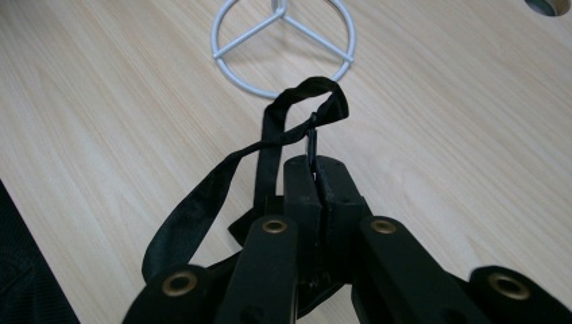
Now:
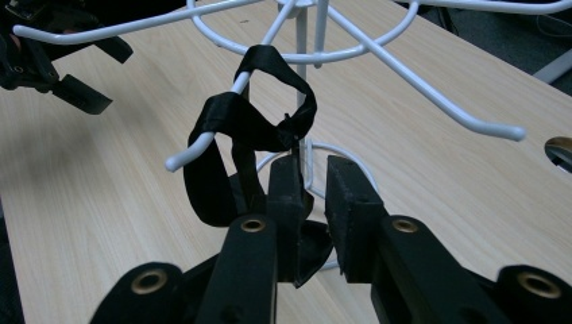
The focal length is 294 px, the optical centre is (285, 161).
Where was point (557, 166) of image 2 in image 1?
[532, 9]
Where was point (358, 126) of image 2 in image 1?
out of view
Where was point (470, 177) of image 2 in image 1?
[446, 18]
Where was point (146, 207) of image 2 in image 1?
[104, 46]
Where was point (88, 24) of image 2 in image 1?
out of view
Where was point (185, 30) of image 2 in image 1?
out of view
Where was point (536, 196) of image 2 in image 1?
[506, 35]
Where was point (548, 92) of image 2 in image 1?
out of view
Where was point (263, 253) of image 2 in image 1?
on the gripper
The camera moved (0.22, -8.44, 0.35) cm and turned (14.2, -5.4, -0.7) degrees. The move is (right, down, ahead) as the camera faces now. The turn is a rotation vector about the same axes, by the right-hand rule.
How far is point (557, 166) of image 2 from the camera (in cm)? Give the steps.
Match in image 1: (532, 9)
Lens distortion: small
Corrected for the turn = (532, 9) rotated by (-14.2, 5.4, 0.7) degrees = (558, 87)
Shift in y = 87 − 166 = -79 px
Pixels from centre = 87 − 161 = -74 px
Depth = (focal length × move down − pixels from centre × move ahead) ÷ shift = (294 × (-8.44) − (-74) × 0.35) ÷ (-79) = (-2481.36 − (-25.9)) ÷ (-79) = -2455.46 ÷ (-79) = 31.1 cm
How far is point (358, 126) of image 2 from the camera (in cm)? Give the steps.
Match in image 1: out of view, so can't triangulate
Estimated depth ≈ 34.3 cm
